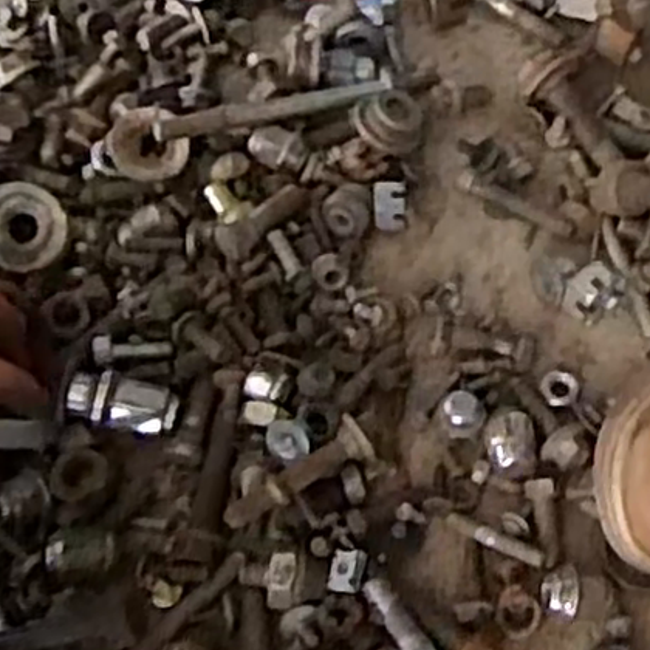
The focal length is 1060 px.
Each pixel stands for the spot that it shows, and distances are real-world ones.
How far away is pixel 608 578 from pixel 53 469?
0.229 metres

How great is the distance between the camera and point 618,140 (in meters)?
0.501

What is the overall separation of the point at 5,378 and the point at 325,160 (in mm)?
175

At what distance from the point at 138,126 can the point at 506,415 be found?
0.217 meters

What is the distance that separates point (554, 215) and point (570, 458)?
12.0cm

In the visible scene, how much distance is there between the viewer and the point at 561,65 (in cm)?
50.7

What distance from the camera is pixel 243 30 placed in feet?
1.833

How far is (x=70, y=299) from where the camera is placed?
1.622 feet

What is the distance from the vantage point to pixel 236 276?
1.578 ft

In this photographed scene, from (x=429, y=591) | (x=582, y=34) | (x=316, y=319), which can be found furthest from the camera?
(x=582, y=34)

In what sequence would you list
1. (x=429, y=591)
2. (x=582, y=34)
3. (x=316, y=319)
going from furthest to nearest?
(x=582, y=34), (x=316, y=319), (x=429, y=591)

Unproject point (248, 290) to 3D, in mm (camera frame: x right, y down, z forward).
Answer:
(-32, -15, 482)

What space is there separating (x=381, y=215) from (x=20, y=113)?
0.173 meters

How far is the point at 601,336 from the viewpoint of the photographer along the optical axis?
1.554ft

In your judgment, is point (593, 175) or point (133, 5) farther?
point (133, 5)

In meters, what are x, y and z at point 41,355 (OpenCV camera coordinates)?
(-0.119, 0.014, 0.484)

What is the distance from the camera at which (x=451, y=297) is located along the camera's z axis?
0.484 meters

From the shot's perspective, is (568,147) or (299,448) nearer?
(299,448)

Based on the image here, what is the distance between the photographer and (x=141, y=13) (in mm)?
556

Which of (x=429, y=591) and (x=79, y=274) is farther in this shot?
(x=79, y=274)

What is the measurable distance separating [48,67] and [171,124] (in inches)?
3.48

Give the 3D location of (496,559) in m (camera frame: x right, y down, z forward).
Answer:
(0.071, 0.097, 0.430)

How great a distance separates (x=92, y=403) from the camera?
450mm
